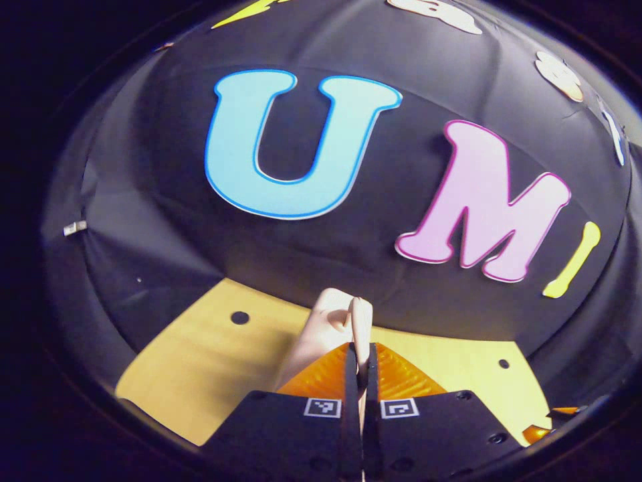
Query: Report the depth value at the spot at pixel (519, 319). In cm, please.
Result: I'd say 39.9 centimetres.
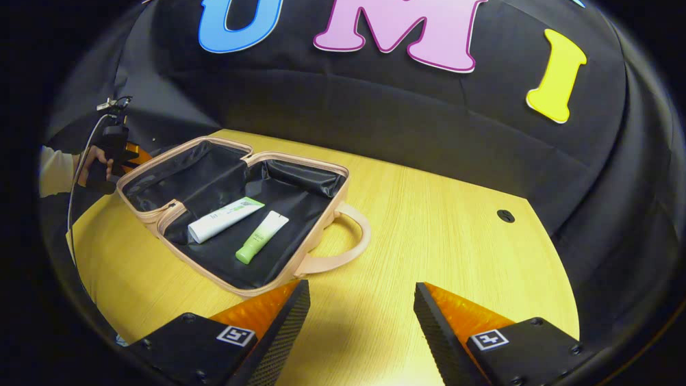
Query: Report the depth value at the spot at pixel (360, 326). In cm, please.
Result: I'd say 23.1 centimetres.
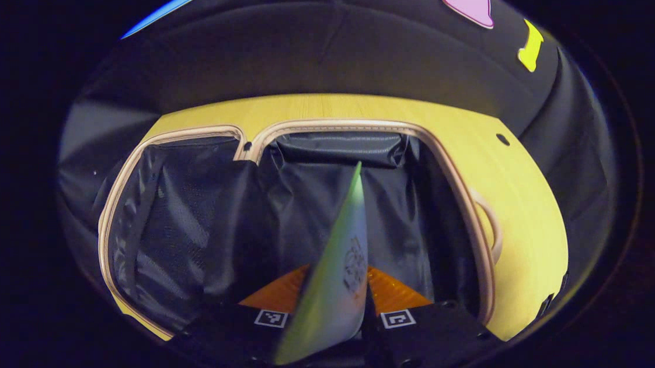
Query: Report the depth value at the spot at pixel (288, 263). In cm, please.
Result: I'd say 15.8 centimetres.
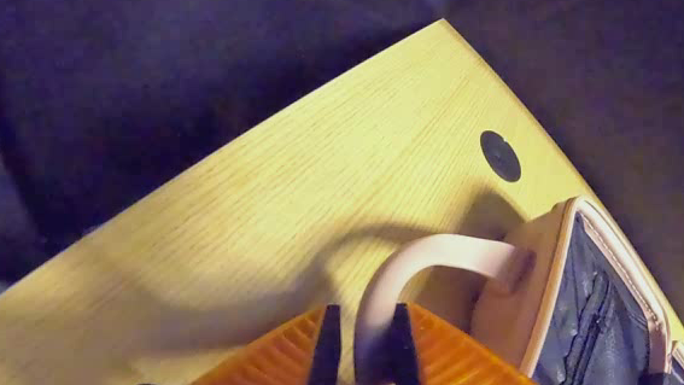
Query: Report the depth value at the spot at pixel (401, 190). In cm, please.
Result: I'd say 24.6 centimetres.
